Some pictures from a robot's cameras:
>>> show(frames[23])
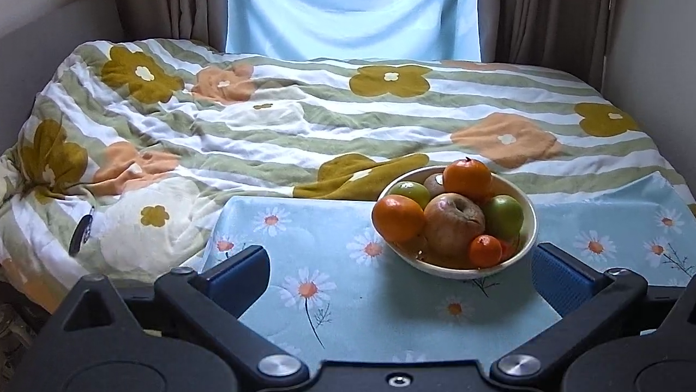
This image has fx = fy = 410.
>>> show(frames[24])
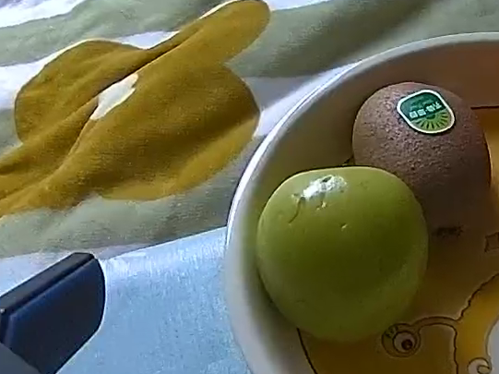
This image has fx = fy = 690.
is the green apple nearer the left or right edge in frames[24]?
right
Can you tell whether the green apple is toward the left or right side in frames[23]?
right
